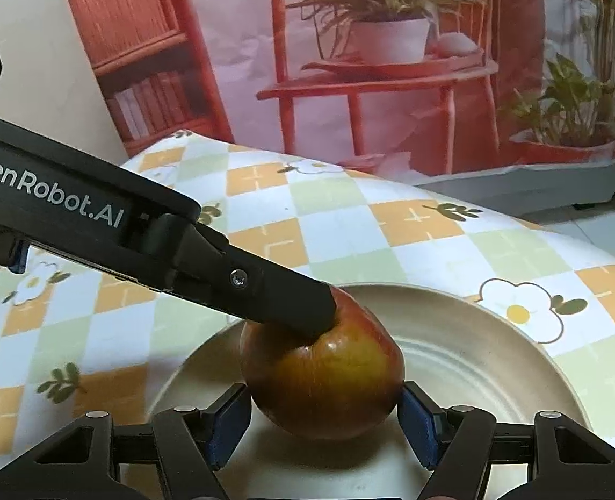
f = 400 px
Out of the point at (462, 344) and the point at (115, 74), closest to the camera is the point at (462, 344).
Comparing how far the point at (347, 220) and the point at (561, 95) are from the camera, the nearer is the point at (347, 220).
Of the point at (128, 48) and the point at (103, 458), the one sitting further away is the point at (128, 48).
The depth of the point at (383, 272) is 25.1 centimetres.
